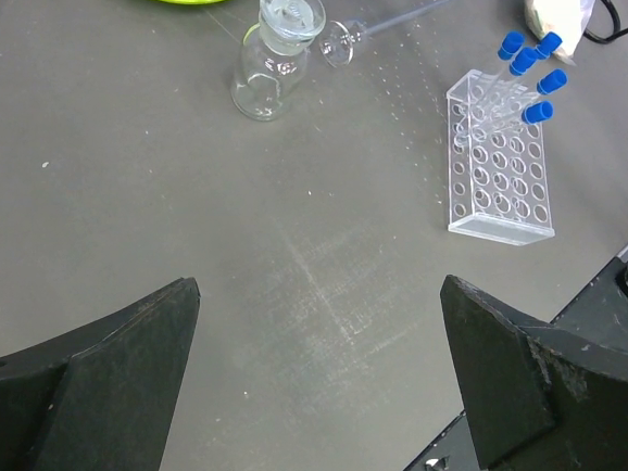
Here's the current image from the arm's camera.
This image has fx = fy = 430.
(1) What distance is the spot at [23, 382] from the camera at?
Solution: 6.4 centimetres
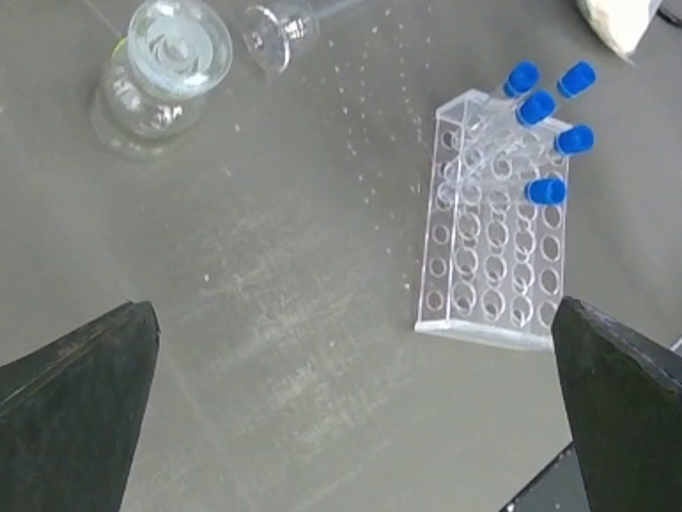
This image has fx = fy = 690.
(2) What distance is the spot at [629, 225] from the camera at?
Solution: 46.3 centimetres
